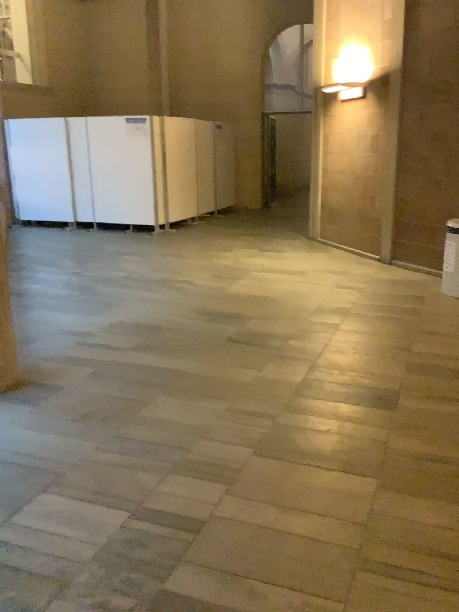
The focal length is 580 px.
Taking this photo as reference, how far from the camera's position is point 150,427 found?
3.09 meters

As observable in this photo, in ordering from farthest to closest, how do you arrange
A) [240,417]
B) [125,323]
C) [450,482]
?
[125,323]
[240,417]
[450,482]

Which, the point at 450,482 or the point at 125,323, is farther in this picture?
the point at 125,323

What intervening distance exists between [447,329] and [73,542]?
343 centimetres

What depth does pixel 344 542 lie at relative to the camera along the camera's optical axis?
7.15 feet

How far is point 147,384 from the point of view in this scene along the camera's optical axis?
3642 millimetres

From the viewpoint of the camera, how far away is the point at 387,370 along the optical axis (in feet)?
12.6

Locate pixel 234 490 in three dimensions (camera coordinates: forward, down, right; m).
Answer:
(2.52, 0.80, 0.02)

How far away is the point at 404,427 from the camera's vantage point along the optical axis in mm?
3061

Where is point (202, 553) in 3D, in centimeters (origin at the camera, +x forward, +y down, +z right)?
(214, 90, -10)

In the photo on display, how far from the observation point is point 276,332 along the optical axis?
4560mm

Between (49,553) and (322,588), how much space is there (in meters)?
0.99

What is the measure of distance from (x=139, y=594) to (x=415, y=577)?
938 mm

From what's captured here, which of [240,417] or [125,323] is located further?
[125,323]

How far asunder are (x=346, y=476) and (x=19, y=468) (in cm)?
150

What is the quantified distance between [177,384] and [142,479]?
1.07 meters

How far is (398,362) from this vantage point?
3.97 meters

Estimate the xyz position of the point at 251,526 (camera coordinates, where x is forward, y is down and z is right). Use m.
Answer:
(2.29, 0.86, 0.09)

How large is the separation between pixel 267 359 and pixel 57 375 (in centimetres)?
140

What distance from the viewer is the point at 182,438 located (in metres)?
2.98

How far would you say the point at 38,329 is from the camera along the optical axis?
183 inches

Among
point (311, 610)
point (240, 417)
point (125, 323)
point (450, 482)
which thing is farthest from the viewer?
point (125, 323)
